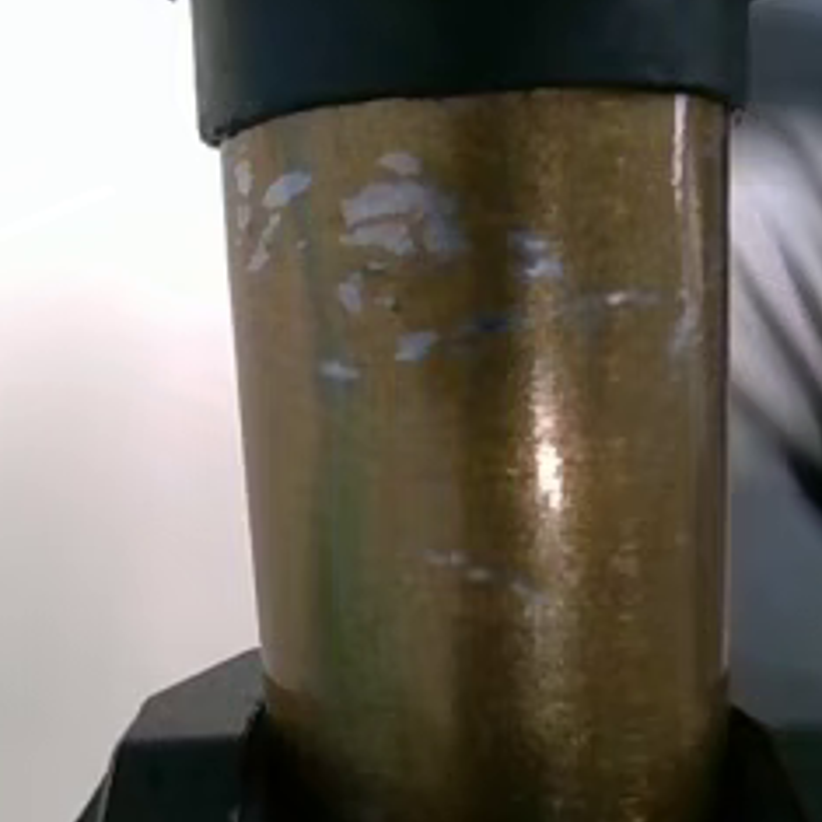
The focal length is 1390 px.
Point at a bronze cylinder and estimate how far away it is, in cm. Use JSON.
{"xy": [473, 285], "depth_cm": 6.5}
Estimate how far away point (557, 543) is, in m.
0.068
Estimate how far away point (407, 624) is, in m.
0.070
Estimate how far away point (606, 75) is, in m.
0.064
